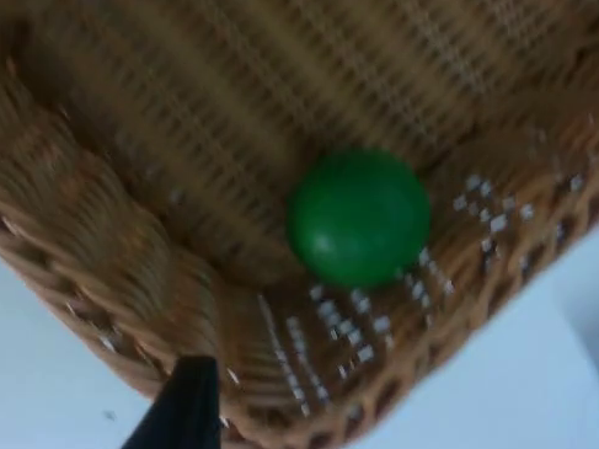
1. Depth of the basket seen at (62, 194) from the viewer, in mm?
~229 mm.
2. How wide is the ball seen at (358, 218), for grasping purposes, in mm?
~41 mm.
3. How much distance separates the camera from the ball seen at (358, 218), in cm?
~21.7 cm.
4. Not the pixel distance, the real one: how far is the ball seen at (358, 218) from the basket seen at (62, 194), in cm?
~8.9 cm.
